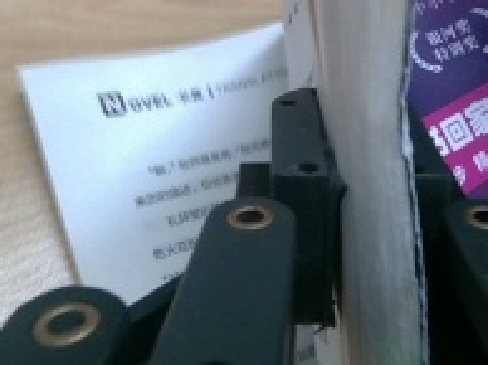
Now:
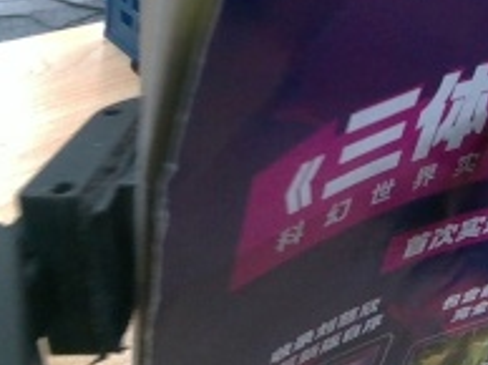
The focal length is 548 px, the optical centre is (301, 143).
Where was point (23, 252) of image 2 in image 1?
on the gripper
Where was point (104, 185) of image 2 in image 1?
on the gripper
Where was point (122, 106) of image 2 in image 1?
on the gripper
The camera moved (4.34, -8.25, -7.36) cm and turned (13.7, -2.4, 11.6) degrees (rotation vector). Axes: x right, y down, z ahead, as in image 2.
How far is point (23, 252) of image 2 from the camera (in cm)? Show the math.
Match in image 1: it moves with the camera, so can't triangulate
Estimated depth ≈ 7.1 cm
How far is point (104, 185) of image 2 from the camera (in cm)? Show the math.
Match in image 1: it moves with the camera, so can't triangulate
Estimated depth ≈ 7.7 cm
